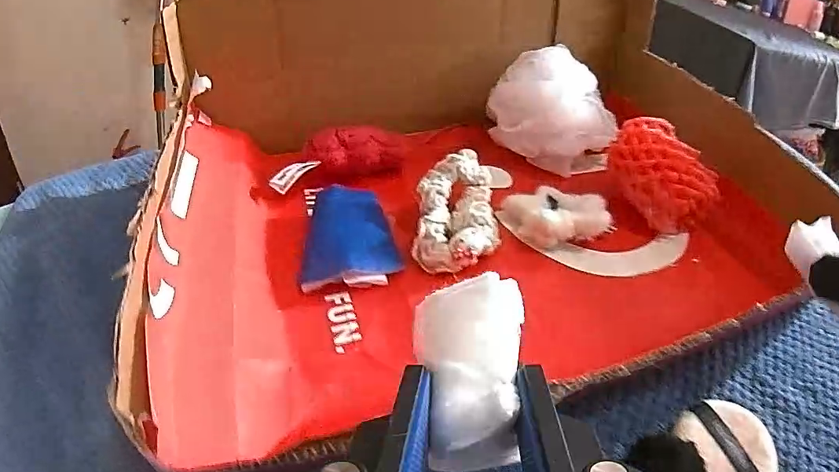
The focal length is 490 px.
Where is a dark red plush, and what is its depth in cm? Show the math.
Pixel: (358, 151)
Endpoints: (303, 155), (403, 148)
Size in pixels = √((403 - 303)² + (155 - 148)²) = 100 px
Physical size ≈ 6.6 cm
Distance = focal length · physical size / size in pixels = 490 · 6.6 / 100 = 32.3 cm
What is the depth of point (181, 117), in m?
0.251
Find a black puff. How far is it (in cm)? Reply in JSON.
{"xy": [668, 459], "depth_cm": 15.7}
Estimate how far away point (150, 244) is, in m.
0.176
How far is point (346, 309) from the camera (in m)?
0.230
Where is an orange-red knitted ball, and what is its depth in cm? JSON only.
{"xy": [660, 172], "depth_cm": 27.5}
